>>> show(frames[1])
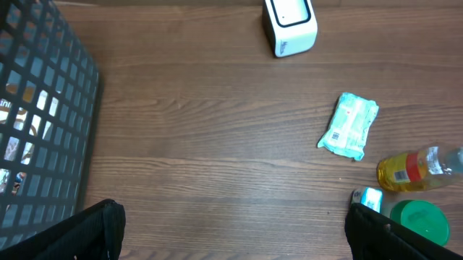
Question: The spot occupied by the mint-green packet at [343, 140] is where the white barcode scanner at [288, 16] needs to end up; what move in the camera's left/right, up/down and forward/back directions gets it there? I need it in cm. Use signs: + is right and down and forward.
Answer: 9.3, 24.3, -3.2

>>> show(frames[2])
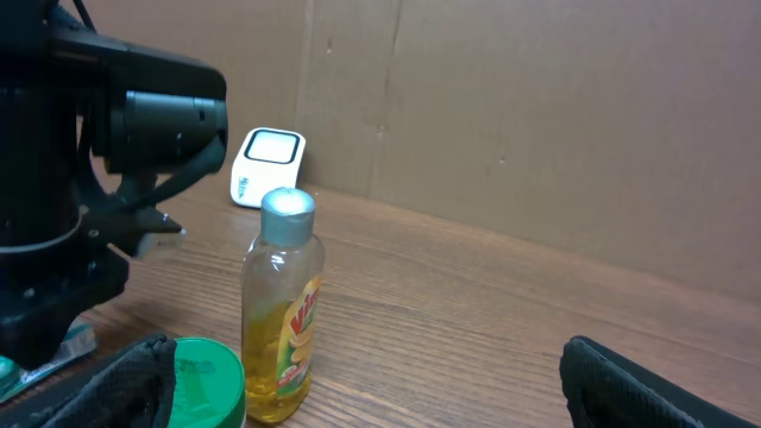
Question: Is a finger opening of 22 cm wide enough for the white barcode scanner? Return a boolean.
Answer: true

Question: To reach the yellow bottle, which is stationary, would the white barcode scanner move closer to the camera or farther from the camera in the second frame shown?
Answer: closer

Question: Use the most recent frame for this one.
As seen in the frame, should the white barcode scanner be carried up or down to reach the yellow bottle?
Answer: down

